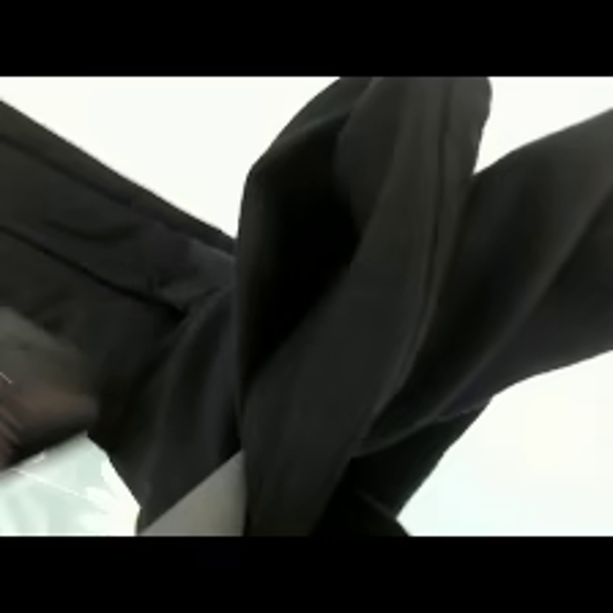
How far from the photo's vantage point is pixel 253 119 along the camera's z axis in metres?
0.43

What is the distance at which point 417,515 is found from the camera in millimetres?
422

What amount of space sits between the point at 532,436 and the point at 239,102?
0.984 feet

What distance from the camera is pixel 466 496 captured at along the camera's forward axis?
16.53 inches

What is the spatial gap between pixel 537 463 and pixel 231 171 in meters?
0.28

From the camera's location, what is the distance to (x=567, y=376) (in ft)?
1.33

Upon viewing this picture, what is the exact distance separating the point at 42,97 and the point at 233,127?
0.14 m

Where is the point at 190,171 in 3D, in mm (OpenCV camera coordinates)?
(-54, -120, 443)

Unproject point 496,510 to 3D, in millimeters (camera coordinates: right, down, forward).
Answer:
(153, 113, 418)

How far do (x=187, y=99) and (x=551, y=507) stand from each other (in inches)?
14.60

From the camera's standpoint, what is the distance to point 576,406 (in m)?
0.41

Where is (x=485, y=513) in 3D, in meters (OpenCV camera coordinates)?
(0.147, 0.116, 0.420)

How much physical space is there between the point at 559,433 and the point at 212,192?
0.28m

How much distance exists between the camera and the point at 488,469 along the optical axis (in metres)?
0.42

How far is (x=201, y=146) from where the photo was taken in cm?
44.3

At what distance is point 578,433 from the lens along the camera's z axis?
405 millimetres

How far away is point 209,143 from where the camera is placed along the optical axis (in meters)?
0.44

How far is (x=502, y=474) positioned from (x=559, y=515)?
1.69 inches
